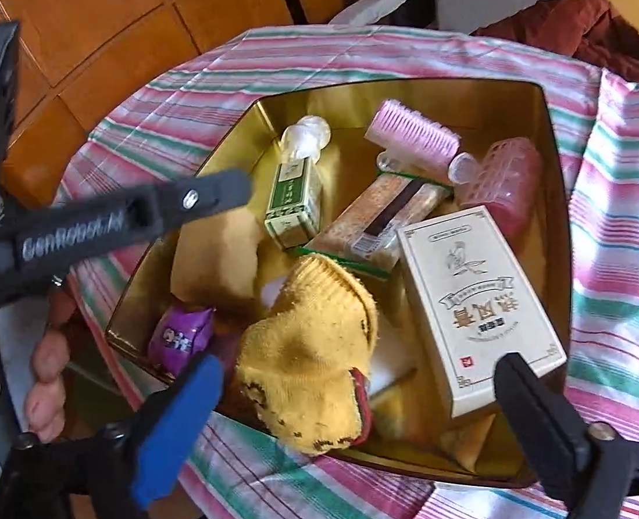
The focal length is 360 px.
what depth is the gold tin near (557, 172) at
17.0 centimeters
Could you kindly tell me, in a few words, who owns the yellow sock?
Can't tell from the photo
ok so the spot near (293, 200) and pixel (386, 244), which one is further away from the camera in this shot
the spot near (293, 200)
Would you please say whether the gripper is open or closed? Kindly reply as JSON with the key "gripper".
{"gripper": "open"}
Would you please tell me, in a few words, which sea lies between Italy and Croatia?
The Adriatic Sea
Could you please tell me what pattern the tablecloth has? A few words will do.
Multicoloured stripes
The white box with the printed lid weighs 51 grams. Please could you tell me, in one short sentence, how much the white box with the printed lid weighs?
The white box weighs 51 grams.
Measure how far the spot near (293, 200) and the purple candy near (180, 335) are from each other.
12.3 centimeters
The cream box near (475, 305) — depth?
14.3 centimeters
